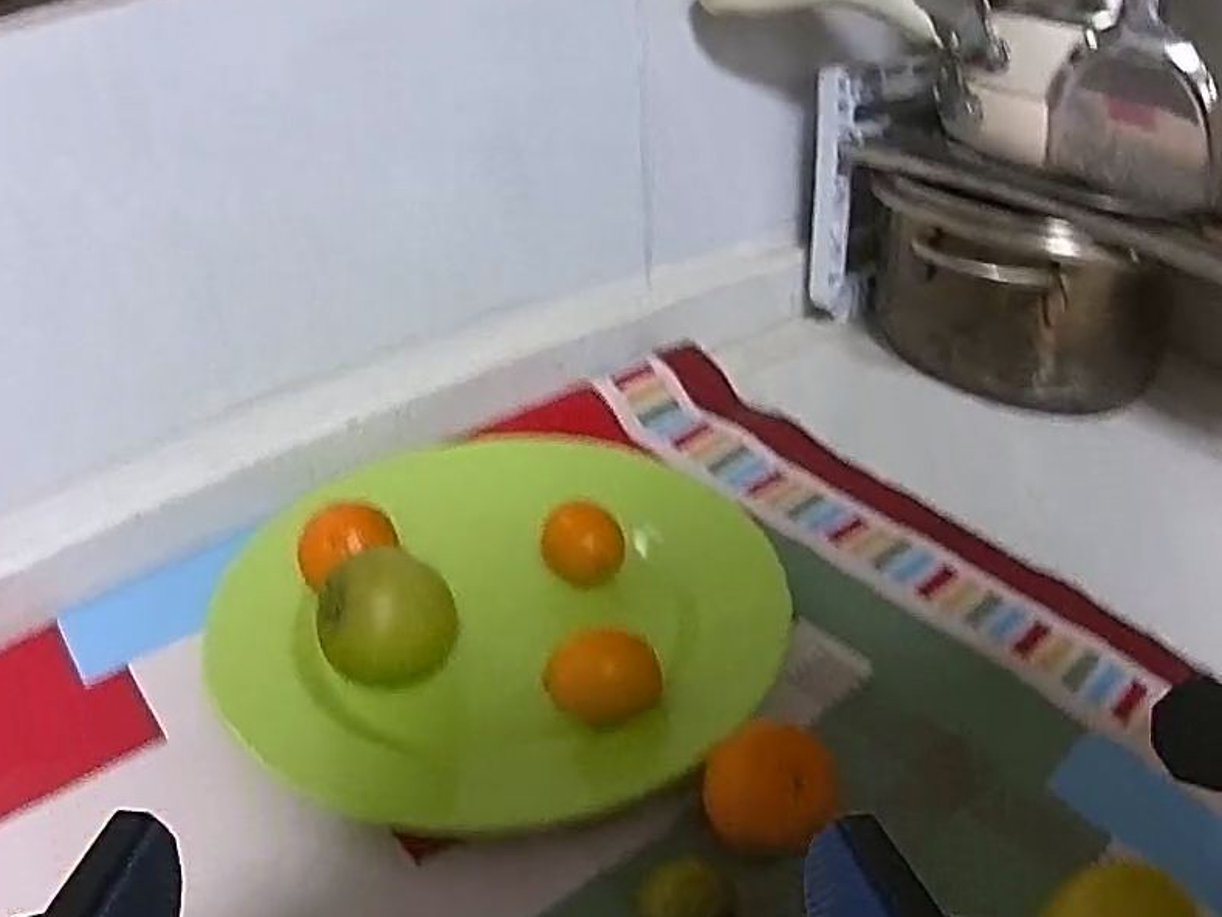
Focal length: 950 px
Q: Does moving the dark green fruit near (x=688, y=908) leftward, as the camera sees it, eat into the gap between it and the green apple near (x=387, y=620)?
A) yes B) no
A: A) yes
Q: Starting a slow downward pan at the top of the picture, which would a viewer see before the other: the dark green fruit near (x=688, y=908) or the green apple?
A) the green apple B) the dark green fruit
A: A) the green apple
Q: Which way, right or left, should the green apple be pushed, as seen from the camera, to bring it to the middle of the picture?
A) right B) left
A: A) right
